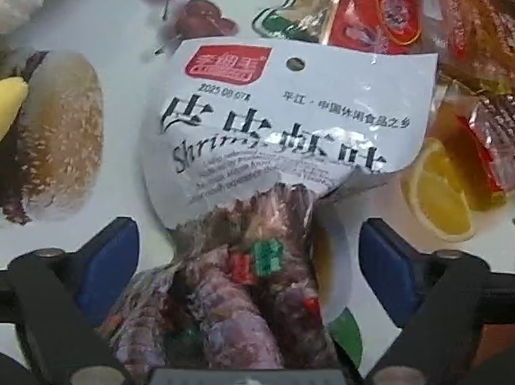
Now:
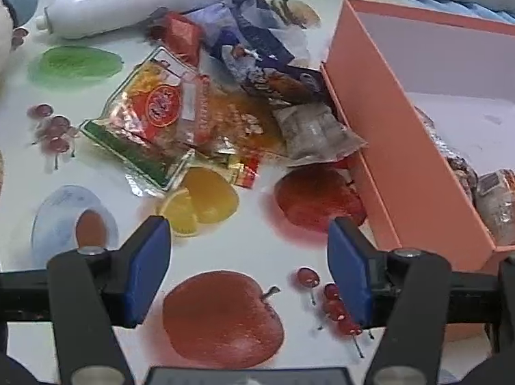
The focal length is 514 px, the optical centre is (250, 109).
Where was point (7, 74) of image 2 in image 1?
out of view
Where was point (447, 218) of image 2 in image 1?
out of view
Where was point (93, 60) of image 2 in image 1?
out of view
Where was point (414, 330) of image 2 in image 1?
on the gripper
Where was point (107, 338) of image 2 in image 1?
on the gripper
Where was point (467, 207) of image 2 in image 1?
out of view
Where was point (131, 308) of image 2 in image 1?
on the gripper
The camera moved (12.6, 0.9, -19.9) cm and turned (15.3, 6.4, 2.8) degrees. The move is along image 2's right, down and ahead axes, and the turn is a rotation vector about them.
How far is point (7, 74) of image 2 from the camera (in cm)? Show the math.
In image 1: out of view, so can't triangulate
Depth ≈ 50.5 cm
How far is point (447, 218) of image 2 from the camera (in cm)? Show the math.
In image 1: out of view, so can't triangulate
Depth ≈ 32.9 cm
